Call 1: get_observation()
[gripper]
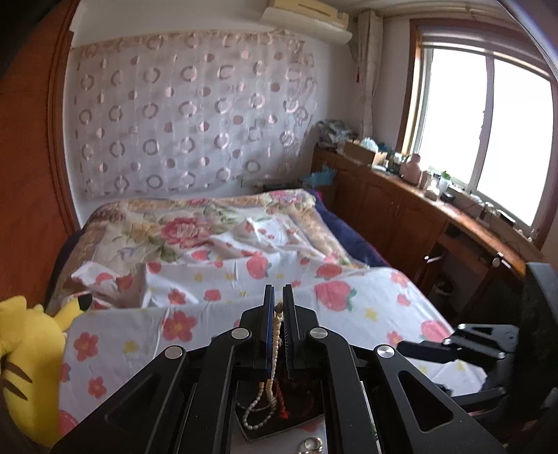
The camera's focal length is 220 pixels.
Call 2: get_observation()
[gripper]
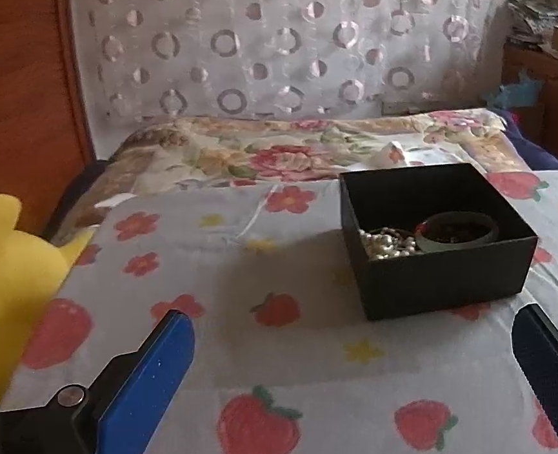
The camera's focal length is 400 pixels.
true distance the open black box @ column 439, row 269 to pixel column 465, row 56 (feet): 7.0
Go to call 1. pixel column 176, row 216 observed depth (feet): 3.4
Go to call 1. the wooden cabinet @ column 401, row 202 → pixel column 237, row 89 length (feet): 5.2
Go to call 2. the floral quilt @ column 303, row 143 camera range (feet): 4.2
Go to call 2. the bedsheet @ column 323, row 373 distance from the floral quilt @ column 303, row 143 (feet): 3.7
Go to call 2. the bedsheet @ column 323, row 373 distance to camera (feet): 0.8
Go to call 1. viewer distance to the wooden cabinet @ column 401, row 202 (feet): 4.2
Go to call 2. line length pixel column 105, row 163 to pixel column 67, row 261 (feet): 2.3
